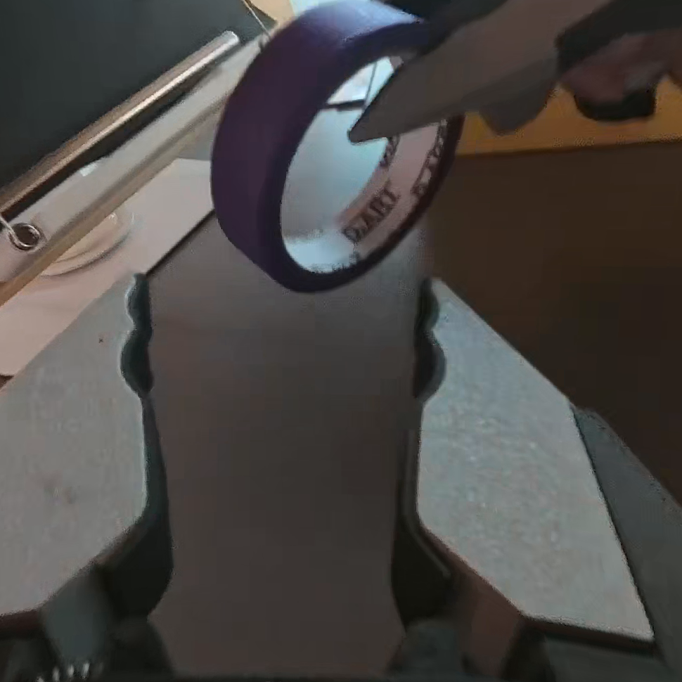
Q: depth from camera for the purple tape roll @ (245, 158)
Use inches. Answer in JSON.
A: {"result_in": 6.2}
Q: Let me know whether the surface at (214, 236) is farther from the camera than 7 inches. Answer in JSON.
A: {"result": true}
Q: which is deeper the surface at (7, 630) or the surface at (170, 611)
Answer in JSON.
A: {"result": "surface at (170, 611)"}
